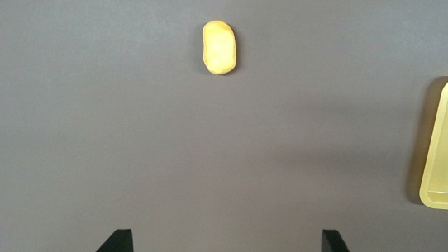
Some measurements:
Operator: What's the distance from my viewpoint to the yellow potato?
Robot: ~0.541 metres
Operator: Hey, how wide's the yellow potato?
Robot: ~0.054 metres
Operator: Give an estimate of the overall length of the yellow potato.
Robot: ~0.090 metres
